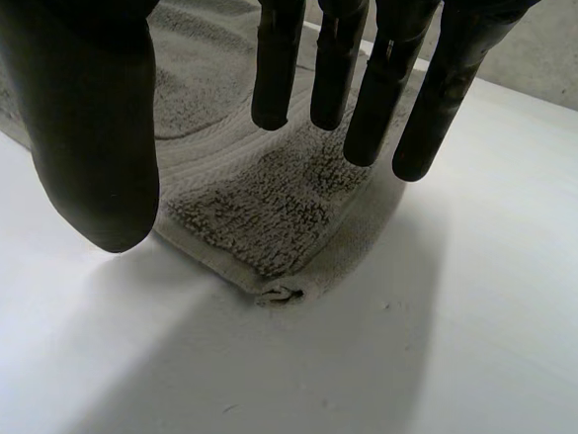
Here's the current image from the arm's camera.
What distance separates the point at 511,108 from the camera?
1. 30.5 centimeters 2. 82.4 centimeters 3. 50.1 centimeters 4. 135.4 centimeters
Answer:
3.
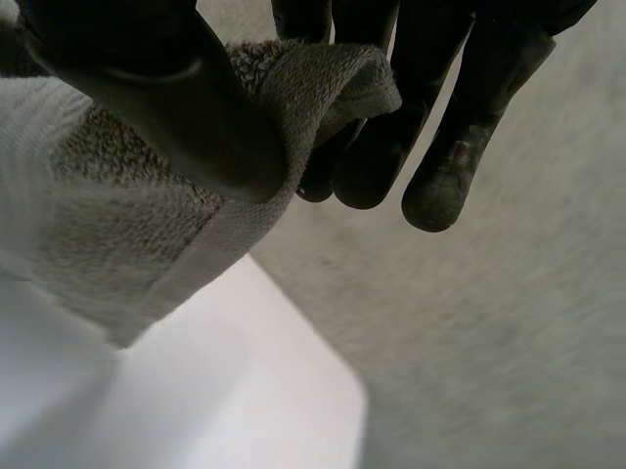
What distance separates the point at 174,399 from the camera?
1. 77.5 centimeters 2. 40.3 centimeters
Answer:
2.
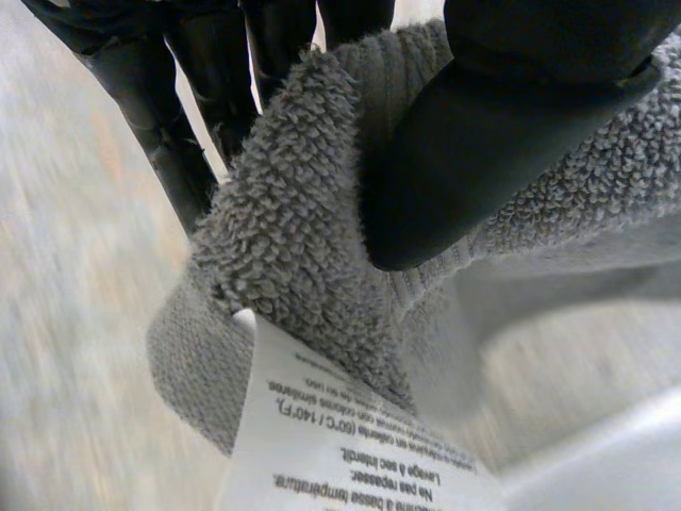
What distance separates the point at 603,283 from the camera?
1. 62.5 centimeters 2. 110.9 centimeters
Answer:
1.
